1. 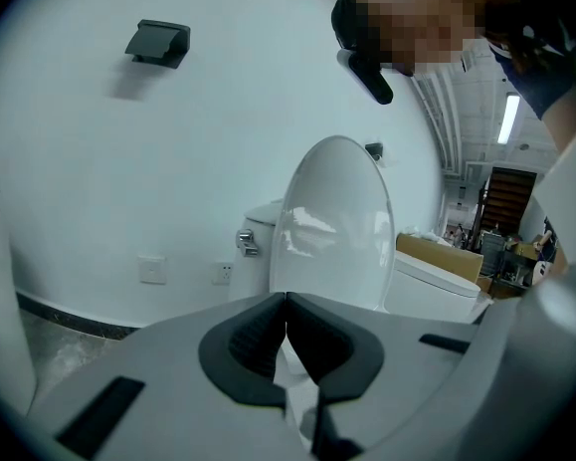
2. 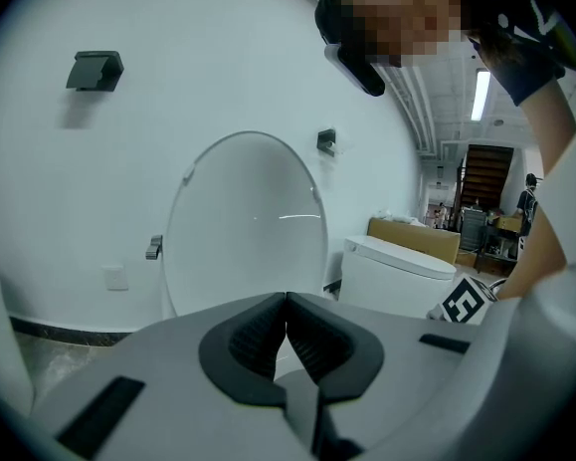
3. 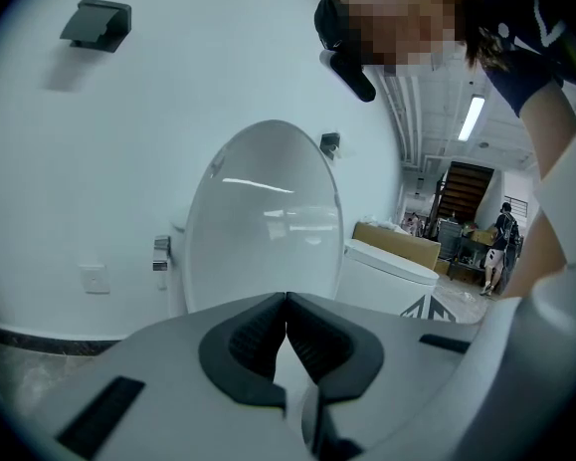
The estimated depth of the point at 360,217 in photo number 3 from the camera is 61.0 inches.
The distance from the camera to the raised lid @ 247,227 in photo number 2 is 12.0 inches.
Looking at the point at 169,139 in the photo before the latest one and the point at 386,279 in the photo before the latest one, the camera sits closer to the point at 169,139 in the photo before the latest one.
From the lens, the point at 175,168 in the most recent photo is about 14.7 inches away.
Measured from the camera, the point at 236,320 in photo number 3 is 2.8 inches away.
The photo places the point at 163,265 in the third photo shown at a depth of 6.3 inches.
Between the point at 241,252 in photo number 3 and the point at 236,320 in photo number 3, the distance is 6.4 inches.
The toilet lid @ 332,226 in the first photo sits 11.4 inches from the camera.
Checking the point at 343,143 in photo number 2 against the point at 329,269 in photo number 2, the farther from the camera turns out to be the point at 329,269 in photo number 2.
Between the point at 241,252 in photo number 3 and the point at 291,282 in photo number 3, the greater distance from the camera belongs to the point at 291,282 in photo number 3.
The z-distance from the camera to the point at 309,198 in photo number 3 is 13.0 inches.
